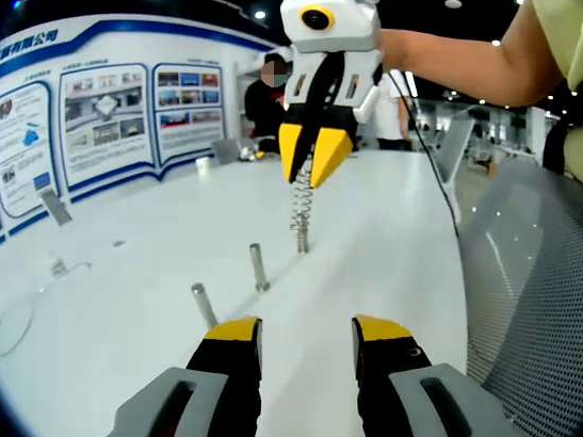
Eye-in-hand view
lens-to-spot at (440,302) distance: 0.19 m.
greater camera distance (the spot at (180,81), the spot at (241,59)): The spot at (241,59).
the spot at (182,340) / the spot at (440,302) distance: 0.27 m.
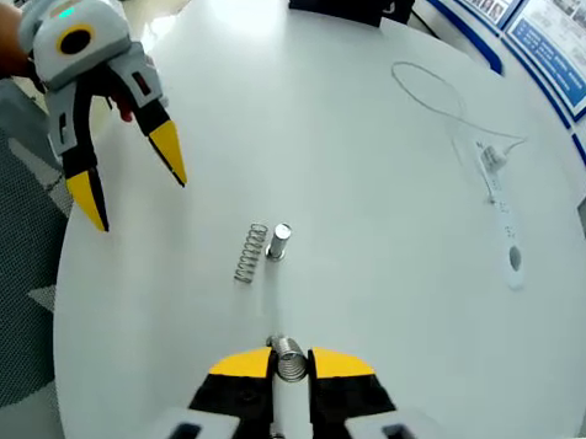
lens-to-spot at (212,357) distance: 0.19 m.
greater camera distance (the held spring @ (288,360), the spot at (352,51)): The spot at (352,51).
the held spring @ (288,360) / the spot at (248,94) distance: 0.31 m.
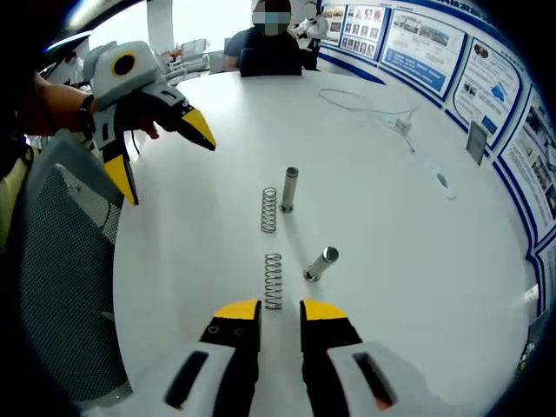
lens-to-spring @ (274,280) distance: 0.16 m.
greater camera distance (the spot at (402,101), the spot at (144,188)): The spot at (402,101).
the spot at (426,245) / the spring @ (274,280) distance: 0.21 m.
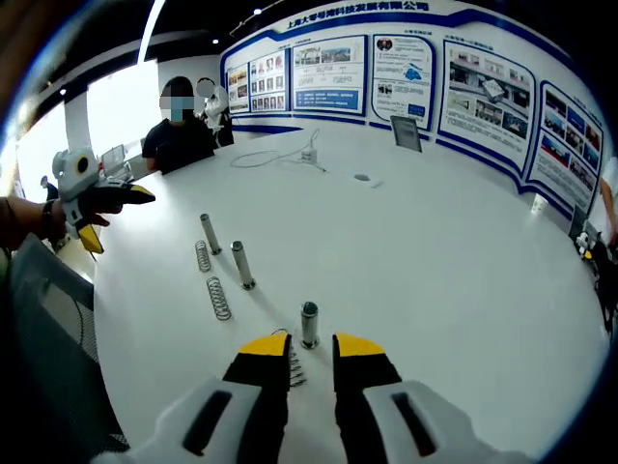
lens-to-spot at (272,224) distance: 0.31 m.
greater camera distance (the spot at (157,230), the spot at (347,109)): The spot at (347,109).
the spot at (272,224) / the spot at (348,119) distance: 2.29 m.
